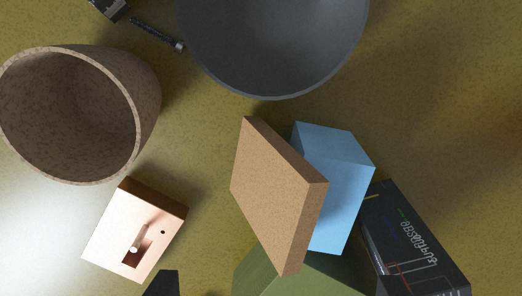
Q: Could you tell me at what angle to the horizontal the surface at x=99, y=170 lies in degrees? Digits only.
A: 87
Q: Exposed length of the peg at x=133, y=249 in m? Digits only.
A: 0.031
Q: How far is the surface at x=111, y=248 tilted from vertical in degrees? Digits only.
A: 90
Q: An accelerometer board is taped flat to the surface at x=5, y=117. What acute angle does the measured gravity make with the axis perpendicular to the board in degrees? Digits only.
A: 89
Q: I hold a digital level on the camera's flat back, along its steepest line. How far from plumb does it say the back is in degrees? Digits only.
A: 66
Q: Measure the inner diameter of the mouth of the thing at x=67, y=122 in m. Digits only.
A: 0.085
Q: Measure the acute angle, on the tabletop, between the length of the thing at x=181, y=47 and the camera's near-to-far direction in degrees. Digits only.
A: 61
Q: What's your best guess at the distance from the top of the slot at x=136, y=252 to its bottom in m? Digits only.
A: 0.017
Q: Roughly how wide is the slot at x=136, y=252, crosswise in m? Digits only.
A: 0.016
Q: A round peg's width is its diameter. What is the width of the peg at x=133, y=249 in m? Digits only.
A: 0.006
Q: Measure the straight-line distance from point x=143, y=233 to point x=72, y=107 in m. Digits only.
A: 0.124
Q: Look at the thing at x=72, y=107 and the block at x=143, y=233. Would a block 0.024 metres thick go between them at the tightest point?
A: yes
